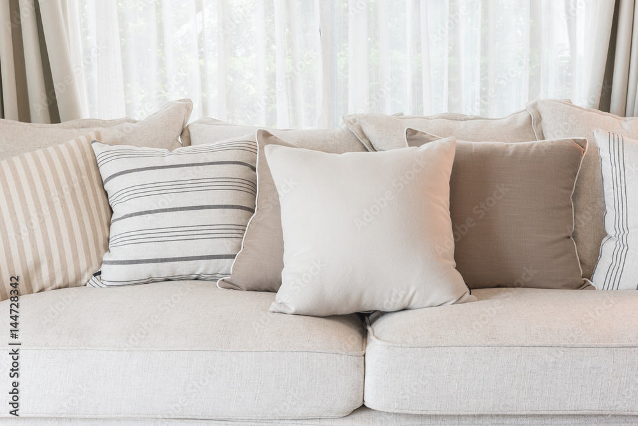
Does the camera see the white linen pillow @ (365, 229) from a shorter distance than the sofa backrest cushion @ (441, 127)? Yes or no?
yes
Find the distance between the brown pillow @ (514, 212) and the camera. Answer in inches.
Estimated at 68.1 in.
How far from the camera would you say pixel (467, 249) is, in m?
It's 1.736 m away.
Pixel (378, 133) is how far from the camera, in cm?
About 195.3 cm from the camera.
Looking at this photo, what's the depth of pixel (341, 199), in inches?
It's about 61.8 in away.
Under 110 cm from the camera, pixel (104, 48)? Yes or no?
no
